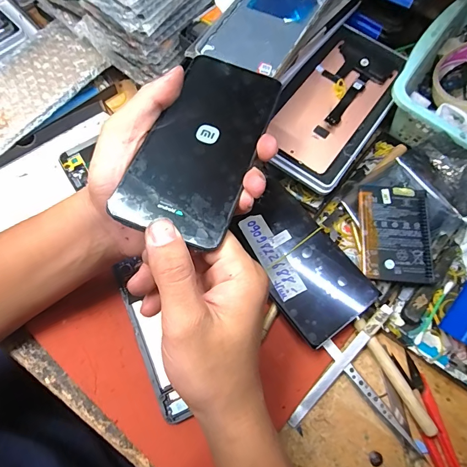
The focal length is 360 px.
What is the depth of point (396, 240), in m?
0.33
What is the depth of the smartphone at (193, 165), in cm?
25.1
